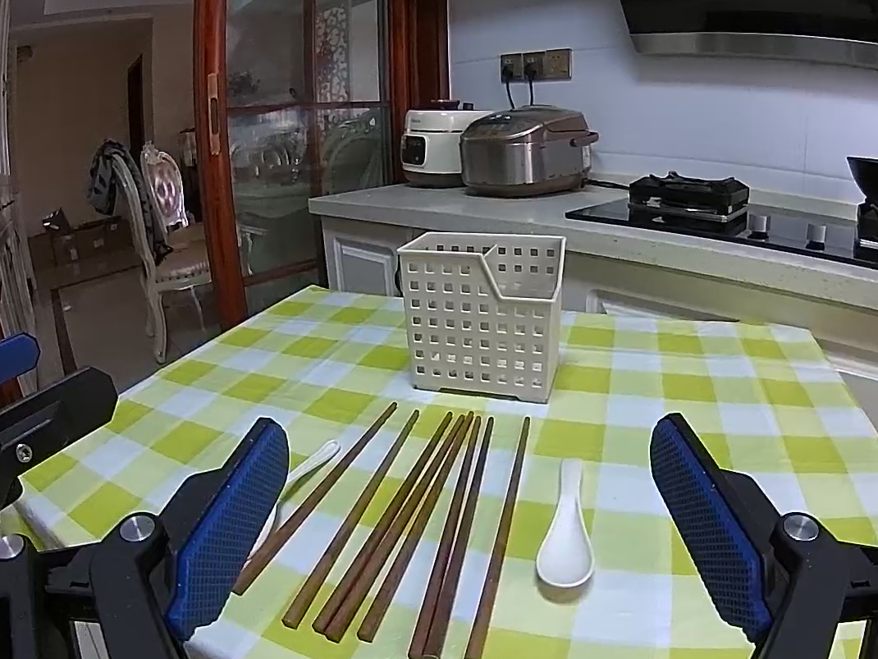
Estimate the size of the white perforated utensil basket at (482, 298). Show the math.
True size ≈ 16.1 cm
Edge pixels: (473, 391), (482, 235)
Apparent size = √((482 - 473)² + (391 - 235)²) = 156 px
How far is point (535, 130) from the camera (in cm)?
111.2
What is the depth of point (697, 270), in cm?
68.9
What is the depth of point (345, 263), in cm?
134.0
